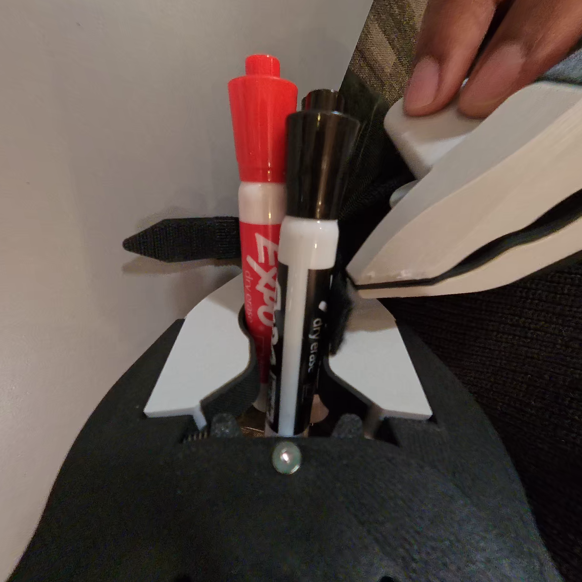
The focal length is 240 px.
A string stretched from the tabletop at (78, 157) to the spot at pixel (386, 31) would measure 131.0 centimeters.
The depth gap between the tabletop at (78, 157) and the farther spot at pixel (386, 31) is 82.1 centimeters.
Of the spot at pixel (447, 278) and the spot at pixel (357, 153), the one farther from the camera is the spot at pixel (357, 153).
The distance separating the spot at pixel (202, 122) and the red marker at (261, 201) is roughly 7.0 centimeters.
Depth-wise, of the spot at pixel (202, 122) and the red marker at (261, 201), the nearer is the red marker at (261, 201).
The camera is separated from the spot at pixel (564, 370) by 13.2 centimeters.
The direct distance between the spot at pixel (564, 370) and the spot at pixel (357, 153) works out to 22.4 centimeters.
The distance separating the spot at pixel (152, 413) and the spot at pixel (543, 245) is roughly 12.0 centimeters.
